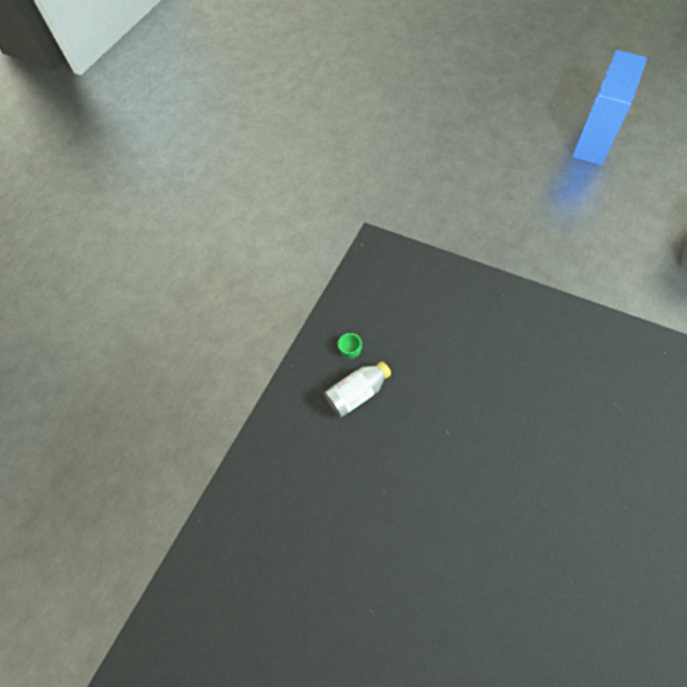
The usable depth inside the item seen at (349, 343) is 19 millimeters.
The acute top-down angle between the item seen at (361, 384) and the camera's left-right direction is 35°.
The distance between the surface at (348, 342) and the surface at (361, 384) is 120 millimeters.
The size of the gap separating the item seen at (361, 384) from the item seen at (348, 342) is 36 millimeters.
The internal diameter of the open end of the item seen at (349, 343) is 39 millimeters.
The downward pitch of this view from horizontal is 62°.
